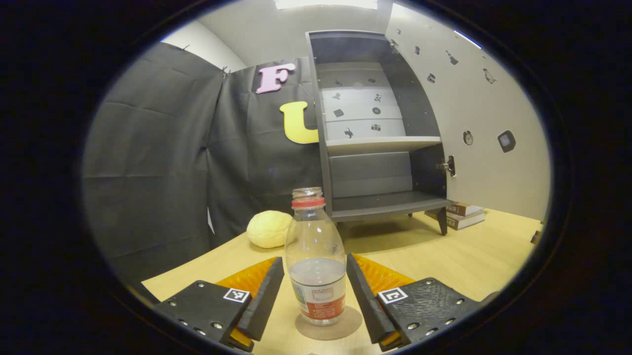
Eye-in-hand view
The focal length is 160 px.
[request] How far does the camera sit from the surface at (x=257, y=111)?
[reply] 86.2 cm
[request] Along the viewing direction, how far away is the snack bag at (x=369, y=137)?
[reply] Snack bag not found
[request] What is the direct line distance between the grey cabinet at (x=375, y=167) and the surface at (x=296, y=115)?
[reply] 55.0 cm
